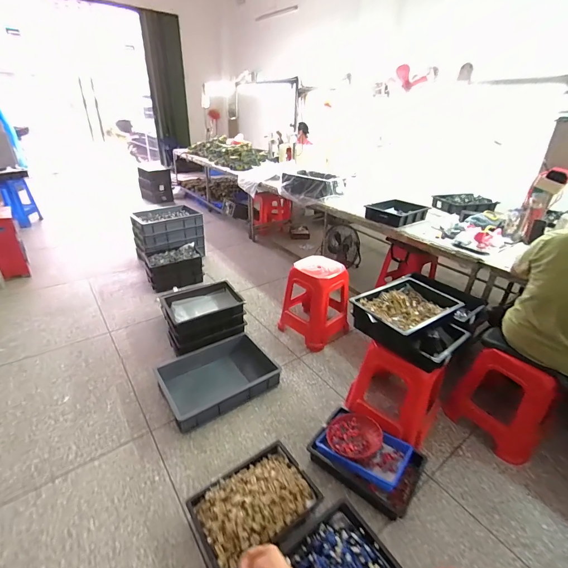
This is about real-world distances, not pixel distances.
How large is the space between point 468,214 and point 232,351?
1.750 m

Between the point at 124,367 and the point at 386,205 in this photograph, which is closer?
the point at 124,367

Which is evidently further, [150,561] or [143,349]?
[143,349]

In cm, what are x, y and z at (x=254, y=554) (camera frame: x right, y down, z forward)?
(-4.4, 39.9, 46.6)

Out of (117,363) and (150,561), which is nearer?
(150,561)

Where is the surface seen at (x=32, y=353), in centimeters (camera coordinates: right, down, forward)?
(-145.6, 40.1, 182.5)

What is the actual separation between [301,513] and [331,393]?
0.629m

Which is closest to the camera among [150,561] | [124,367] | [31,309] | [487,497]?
[150,561]

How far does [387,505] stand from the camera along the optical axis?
122.4 cm

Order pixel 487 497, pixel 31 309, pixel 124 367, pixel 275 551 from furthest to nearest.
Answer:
pixel 31 309, pixel 124 367, pixel 487 497, pixel 275 551

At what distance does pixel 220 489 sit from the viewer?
118.4 cm

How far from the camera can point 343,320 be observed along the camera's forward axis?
207.3 centimetres

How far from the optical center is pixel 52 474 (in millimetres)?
1283

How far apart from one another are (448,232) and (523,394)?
955mm

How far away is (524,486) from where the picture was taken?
1314 millimetres

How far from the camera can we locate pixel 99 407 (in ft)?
5.115

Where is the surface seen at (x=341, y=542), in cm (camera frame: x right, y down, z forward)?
(18.4, 83.2, 101.8)

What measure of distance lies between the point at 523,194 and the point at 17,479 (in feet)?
9.587

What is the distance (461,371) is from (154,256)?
225.2 cm

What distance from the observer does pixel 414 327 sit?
1.269 m

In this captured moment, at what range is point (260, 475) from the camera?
121.4 cm

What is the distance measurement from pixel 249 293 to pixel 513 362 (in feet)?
5.568

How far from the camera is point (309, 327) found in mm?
1977
